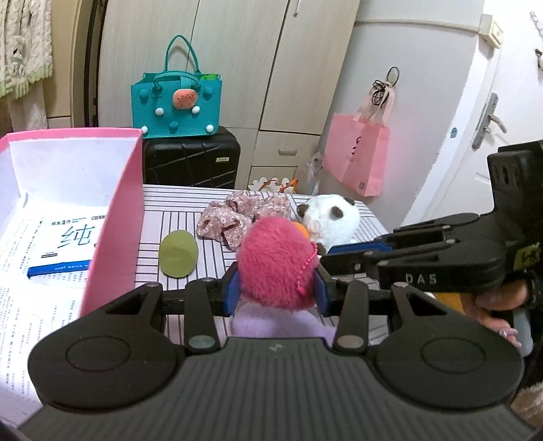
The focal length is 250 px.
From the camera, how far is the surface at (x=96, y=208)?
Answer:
26.1 centimeters.
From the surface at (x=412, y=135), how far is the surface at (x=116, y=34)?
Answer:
110.4 centimeters.
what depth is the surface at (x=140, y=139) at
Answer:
23.0 centimeters.
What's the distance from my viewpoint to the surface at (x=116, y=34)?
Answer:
60.8 centimeters.
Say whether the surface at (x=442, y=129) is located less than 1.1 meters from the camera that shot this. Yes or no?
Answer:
Yes.
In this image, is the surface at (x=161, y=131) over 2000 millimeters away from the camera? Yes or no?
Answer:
No.
